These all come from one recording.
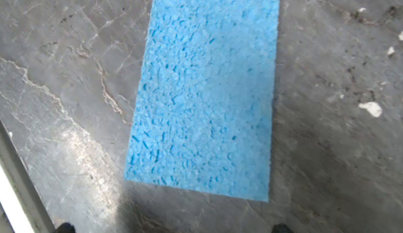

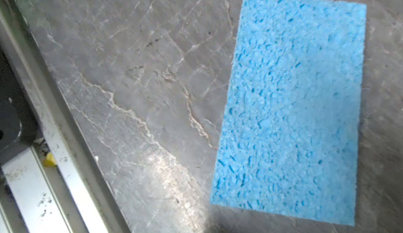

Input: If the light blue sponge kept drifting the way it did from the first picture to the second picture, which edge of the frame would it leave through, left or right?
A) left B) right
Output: B)
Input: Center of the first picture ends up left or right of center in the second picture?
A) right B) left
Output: A)
